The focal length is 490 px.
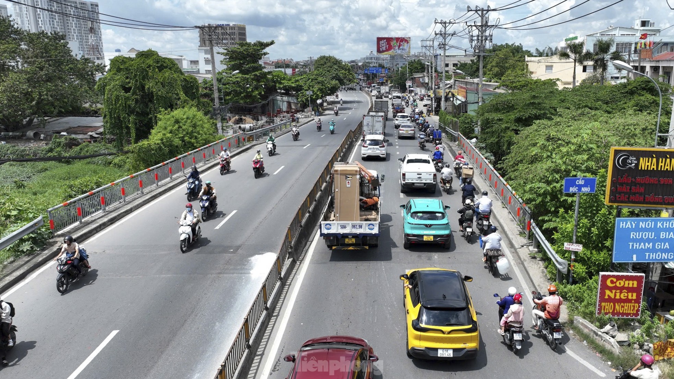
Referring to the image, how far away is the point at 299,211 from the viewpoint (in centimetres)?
1562

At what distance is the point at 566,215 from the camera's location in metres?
13.8

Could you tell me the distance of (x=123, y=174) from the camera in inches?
1344

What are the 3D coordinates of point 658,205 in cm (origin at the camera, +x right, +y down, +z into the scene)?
(727, 35, 1100)

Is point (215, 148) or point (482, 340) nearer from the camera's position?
point (482, 340)

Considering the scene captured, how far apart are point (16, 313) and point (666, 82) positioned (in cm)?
6620

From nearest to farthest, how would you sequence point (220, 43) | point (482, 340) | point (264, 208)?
point (482, 340), point (264, 208), point (220, 43)

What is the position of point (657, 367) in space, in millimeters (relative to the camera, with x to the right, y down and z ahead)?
(5877, 3271, 8922)

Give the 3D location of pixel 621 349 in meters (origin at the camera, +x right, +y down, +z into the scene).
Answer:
(5.58, 3.14, 9.53)

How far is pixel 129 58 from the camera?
40.8m

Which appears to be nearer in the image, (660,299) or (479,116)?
(660,299)

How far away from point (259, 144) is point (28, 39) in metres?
41.4

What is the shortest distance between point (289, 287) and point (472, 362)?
17.2 feet

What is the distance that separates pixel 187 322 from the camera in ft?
35.7

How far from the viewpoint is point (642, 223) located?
11039mm

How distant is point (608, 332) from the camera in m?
10.0

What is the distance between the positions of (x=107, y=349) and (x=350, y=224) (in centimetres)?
721

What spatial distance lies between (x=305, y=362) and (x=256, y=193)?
15449mm

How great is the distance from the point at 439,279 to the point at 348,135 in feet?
88.9

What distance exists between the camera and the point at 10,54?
2061 inches

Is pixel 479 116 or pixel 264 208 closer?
pixel 264 208

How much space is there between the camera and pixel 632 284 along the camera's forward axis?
416 inches

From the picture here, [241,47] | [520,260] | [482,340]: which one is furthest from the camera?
[241,47]
